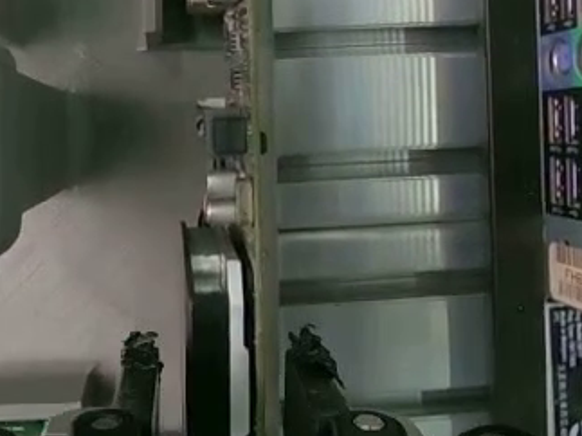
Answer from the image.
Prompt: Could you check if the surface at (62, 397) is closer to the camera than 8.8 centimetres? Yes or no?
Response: No

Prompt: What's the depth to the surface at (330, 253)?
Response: About 23.6 centimetres.

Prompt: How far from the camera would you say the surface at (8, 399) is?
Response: That's 19.9 centimetres.

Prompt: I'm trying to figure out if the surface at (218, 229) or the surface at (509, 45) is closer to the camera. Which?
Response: The closer one is the surface at (218, 229).

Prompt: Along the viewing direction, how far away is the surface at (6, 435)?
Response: It's about 10.0 centimetres away.

